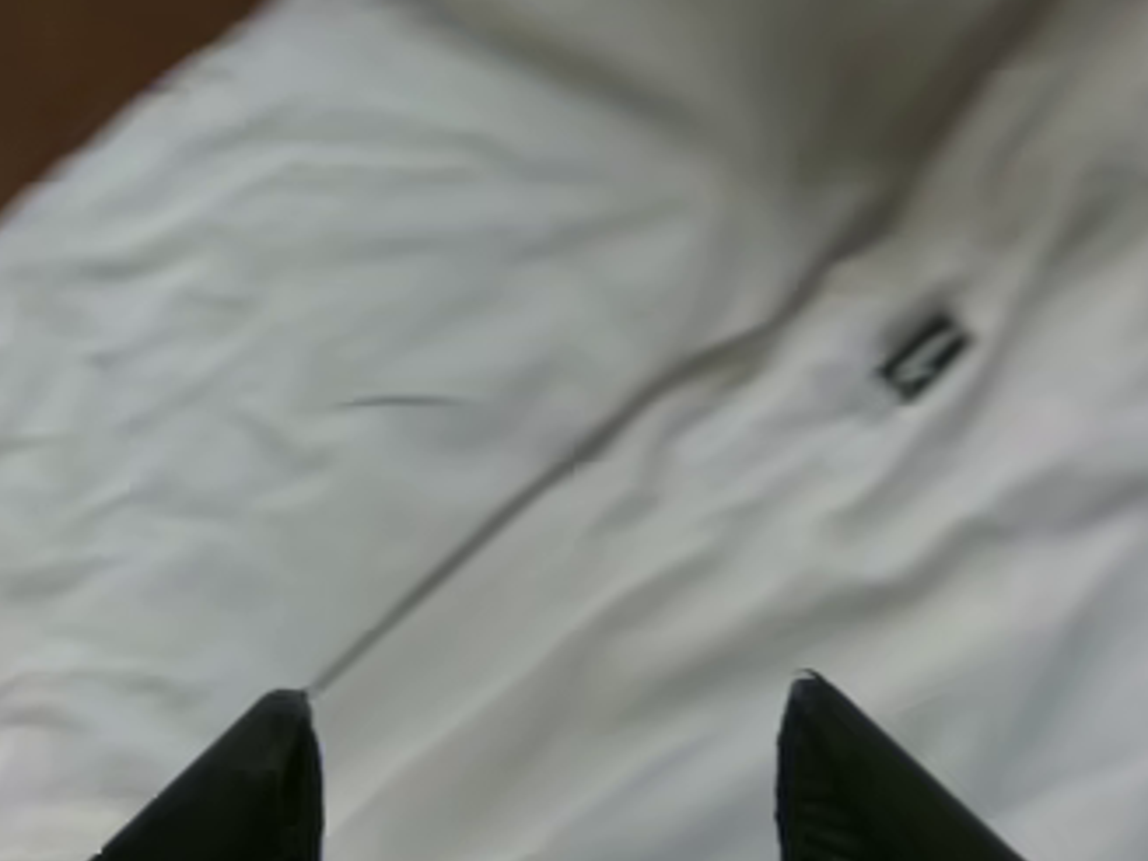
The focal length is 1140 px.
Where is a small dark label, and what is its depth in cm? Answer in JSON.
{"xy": [936, 344], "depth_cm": 21.7}
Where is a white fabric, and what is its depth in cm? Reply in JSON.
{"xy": [848, 33], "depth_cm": 22.7}
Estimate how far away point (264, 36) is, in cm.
29.9
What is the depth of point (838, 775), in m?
0.08
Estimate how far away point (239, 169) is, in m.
0.30
